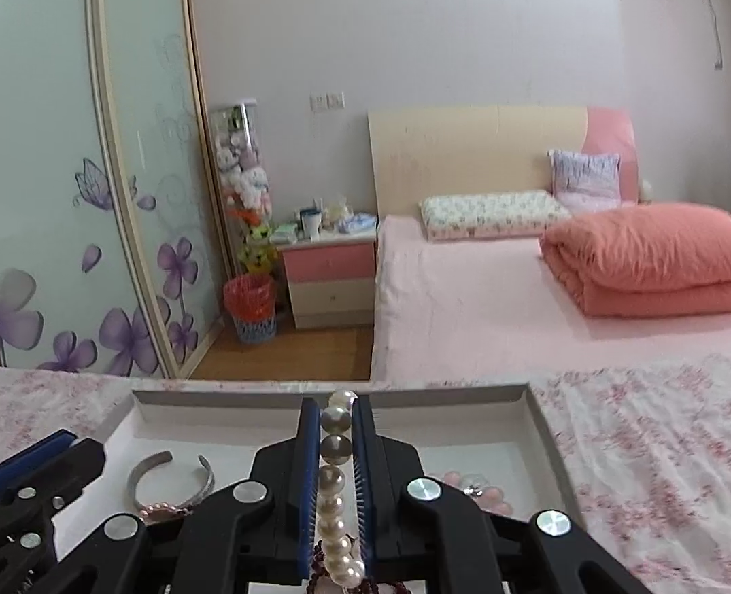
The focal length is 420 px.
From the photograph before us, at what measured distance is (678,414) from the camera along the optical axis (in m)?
0.265

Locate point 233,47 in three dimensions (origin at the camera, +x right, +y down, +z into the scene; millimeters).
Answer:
(-687, -1358, 1898)

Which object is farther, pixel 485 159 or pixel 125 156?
pixel 485 159

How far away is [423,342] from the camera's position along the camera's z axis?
3.381 feet

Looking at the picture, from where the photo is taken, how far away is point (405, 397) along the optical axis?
30.0 centimetres

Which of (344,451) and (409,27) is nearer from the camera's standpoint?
(344,451)

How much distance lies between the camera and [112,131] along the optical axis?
4.115ft

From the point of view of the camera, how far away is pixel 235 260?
89.82 inches

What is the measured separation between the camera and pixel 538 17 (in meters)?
1.747

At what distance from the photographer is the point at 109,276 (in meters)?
1.314

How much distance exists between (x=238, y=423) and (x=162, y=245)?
158.3cm

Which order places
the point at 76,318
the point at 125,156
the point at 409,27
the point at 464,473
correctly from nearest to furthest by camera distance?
the point at 464,473 < the point at 76,318 < the point at 125,156 < the point at 409,27

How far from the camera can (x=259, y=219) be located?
6.853 feet

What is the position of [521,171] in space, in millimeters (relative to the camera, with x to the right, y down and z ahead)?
(813, -648, 2008)

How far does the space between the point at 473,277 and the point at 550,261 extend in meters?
0.296

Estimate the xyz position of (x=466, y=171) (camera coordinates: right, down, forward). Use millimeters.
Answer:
(518, -637, 2034)

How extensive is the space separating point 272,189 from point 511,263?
4.442ft

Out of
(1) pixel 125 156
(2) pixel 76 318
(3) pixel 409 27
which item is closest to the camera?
(2) pixel 76 318

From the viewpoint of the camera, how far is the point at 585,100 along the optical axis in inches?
74.68

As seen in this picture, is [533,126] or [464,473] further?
[533,126]

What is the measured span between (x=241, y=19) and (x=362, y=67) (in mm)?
725

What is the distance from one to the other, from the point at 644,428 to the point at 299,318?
6.263 ft

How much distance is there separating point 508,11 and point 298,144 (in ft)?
4.495
